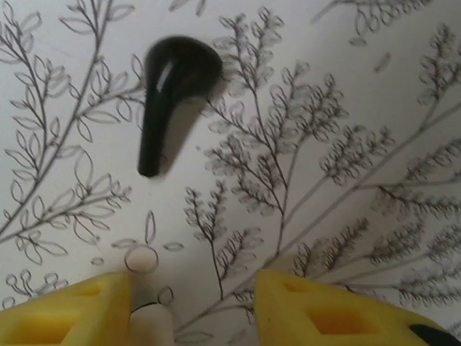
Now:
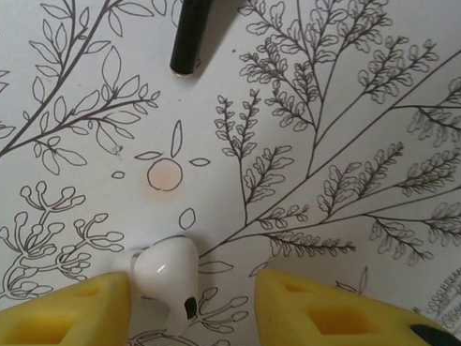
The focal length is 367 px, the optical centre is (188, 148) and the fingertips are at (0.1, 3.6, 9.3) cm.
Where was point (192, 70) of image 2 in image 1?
[158, 171]
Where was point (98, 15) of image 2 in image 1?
[68, 124]
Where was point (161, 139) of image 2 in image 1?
[135, 228]
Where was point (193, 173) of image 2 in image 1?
[168, 257]
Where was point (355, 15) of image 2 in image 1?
[312, 110]
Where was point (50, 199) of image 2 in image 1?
[34, 285]
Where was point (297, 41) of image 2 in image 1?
[258, 136]
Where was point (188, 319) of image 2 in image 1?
out of view
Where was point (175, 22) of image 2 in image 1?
[140, 127]
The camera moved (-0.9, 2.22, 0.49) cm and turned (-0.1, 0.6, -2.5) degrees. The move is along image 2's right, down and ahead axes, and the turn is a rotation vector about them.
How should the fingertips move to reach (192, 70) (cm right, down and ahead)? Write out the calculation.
Same point in image 1: (158, 171)
Lens distortion: small
Corrected for the turn = (158, 171) rotated by (0.1, -0.6, 2.5) degrees = (153, 169)
Disparity in y = 169 - 70 = 99 px
Pixels from centre = 169 - 148 = 21 px
Depth = (focal length * move down - pixels from centre * move ahead) / disparity = (367 * 2.22 - 21 * 0.49) / 99 = (814.74 - 10.29) / 99 = 804.45 / 99 = 8.1 cm
Right of the camera = (x - centre x) * depth / focal length = (192 - 188) * 8.1 / 367 = 0.1 cm
Down from the camera = (y - centre y) * depth / focal length = (70 - 148) * 8.1 / 367 = -1.7 cm
Offset = (right, down, depth) - fingertips = (0.1, -1.7, 8.1) - (0.1, 3.6, 9.3) = (0.0, -5.3, -1.2) cm
Would the fingertips close on that exact spot? no
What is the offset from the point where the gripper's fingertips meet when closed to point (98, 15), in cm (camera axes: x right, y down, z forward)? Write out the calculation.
Same point in image 1: (68, 124)
Lens distortion: small
Corrected for the turn = (68, 124) rotated by (0.1, -0.6, 2.5) degrees = (65, 118)
Disparity in y = 118 - 15 = 103 px
Pixels from centre = 118 - 148 = -30 px
Depth = (focal length * move down - pixels from centre * move ahead) / disparity = (367 * 2.22 - (-30) * 0.49) / 103 = (814.74 - (-14.7)) / 103 = 829.44 / 103 = 8.1 cm
Right of the camera = (x - centre x) * depth / focal length = (98 - 188) * 8.1 / 367 = -2.0 cm
Down from the camera = (y - centre y) * depth / focal length = (15 - 148) * 8.1 / 367 = -2.9 cm
Offset = (right, down, depth) - fingertips = (-2.0, -2.9, 8.1) - (0.1, 3.6, 9.3) = (-2.1, -6.5, -1.2) cm
Would the fingertips close on that exact spot? no
